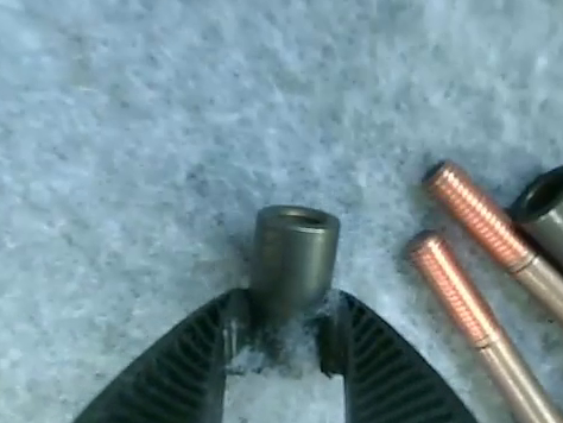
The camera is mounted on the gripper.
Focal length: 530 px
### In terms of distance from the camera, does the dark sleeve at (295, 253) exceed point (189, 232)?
no

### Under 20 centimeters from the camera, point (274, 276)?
yes

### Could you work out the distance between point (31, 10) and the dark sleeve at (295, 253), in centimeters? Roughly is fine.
I get 8 centimeters.

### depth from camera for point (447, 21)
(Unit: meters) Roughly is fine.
It's roughly 0.11 meters from the lens.

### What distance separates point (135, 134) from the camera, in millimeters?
Maybe 128 millimeters.

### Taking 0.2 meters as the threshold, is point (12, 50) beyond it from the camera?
no

